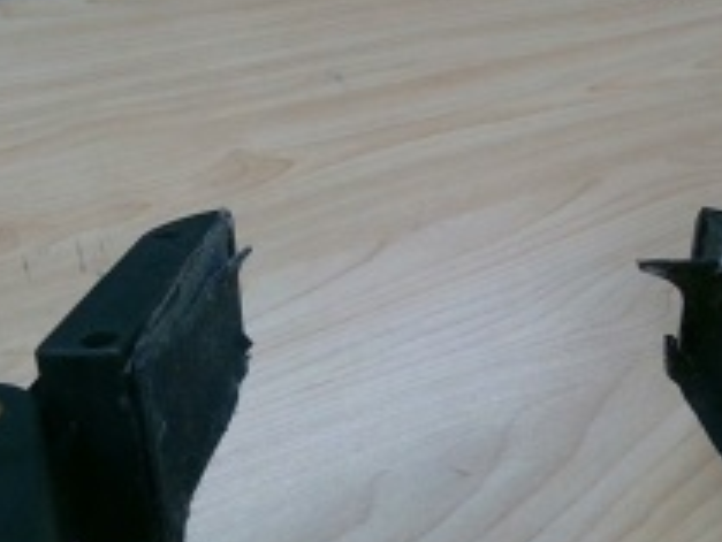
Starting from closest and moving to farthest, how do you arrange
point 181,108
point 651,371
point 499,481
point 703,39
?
point 499,481 → point 651,371 → point 181,108 → point 703,39

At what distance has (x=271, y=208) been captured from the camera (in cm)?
33.2

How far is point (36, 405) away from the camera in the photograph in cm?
7.5

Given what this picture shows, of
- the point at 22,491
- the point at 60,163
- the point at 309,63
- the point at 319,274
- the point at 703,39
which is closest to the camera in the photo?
the point at 22,491

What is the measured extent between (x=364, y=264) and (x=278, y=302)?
4.0 cm

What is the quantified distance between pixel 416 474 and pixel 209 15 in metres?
0.295

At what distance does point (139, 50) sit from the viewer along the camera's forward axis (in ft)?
1.324

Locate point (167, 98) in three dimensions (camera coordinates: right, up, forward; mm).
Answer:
(-94, 85, 378)

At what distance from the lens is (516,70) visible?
0.412 m

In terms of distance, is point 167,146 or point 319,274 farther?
point 167,146

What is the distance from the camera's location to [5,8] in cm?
42.1

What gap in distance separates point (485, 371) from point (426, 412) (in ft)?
0.097

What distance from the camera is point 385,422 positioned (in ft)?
0.872

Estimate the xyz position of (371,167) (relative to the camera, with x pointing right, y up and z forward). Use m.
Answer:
(0.005, 0.048, 0.353)

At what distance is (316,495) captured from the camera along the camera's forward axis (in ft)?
0.810

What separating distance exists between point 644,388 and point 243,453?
0.151 meters

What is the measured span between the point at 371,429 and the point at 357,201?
11.4 centimetres

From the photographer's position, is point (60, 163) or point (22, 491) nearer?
point (22, 491)

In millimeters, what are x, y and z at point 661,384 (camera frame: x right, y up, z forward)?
(116, -44, 281)

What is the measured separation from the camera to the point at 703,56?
433 millimetres

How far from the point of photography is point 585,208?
342mm

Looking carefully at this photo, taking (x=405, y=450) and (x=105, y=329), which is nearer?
(x=105, y=329)

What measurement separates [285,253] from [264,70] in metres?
0.129
